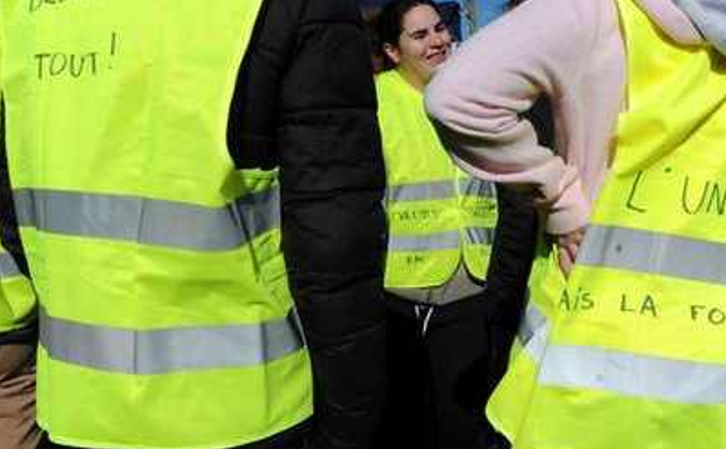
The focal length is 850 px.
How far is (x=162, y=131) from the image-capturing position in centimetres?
145

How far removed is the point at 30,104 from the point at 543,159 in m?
0.95

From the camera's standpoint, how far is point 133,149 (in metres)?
1.48

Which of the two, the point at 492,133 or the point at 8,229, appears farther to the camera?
the point at 8,229

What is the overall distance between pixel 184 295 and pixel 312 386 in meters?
0.32

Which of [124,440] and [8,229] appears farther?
[8,229]

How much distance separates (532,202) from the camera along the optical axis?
1.56 meters

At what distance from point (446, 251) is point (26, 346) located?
1516mm

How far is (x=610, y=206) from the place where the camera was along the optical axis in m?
1.46

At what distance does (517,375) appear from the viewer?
160cm

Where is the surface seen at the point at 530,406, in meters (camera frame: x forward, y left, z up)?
(1.53, -0.30, -0.32)

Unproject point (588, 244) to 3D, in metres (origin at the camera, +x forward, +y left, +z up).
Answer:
(1.47, -0.39, -0.03)

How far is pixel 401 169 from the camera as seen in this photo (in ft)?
10.7

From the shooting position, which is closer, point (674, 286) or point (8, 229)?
point (674, 286)

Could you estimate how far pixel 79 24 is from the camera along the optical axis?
1.51 m

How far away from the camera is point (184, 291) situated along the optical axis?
4.97 ft

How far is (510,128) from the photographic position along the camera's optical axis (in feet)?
4.77

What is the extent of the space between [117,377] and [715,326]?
41.4 inches

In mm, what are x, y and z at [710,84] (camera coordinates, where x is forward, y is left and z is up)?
(1380, -577, 232)

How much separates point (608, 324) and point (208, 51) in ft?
2.70

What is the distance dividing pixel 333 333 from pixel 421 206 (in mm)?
1755
